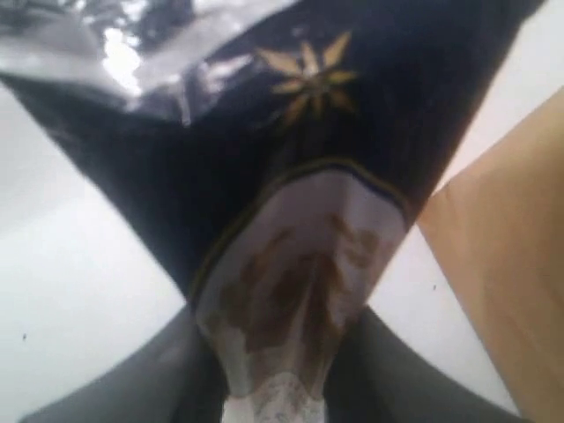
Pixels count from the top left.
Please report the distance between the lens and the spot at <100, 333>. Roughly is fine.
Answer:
Roughly 348 mm.
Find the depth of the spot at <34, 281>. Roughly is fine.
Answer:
Roughly 359 mm.
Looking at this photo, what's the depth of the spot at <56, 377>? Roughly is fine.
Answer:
Roughly 335 mm.
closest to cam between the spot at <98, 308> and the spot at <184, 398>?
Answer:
The spot at <184, 398>.
